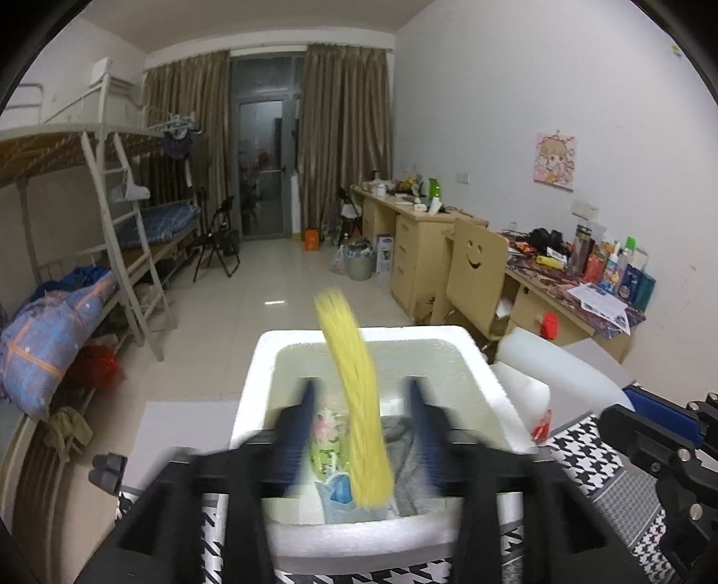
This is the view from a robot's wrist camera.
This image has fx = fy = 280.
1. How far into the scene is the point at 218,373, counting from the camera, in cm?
~136.7 cm
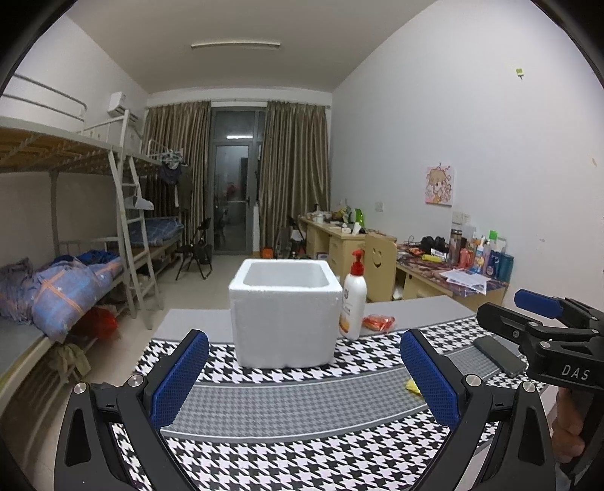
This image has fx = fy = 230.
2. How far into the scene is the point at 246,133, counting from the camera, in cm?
~345.8 cm
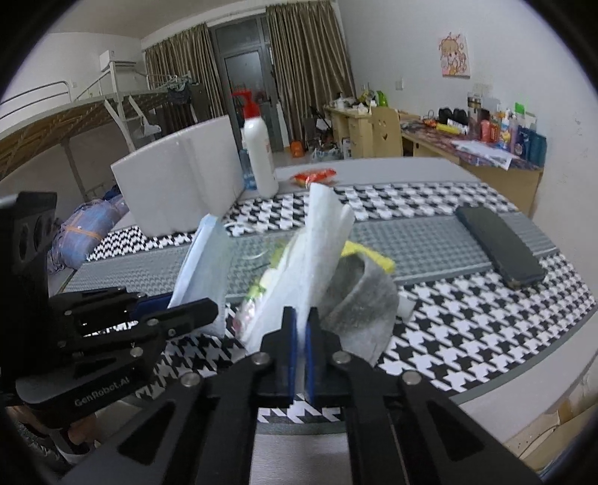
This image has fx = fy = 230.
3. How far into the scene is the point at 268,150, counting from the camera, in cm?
~34.9 cm
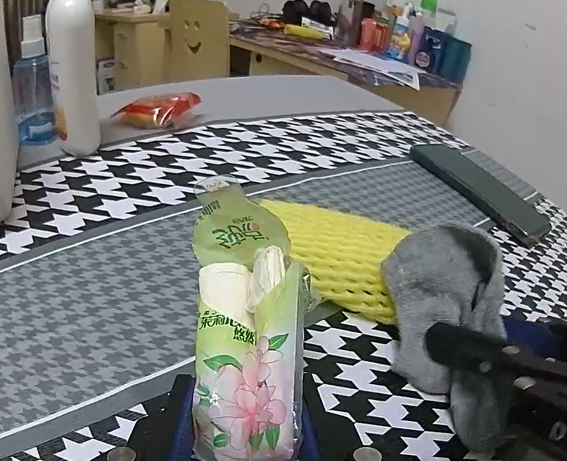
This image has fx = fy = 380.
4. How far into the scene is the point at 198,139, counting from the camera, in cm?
~32.9 cm
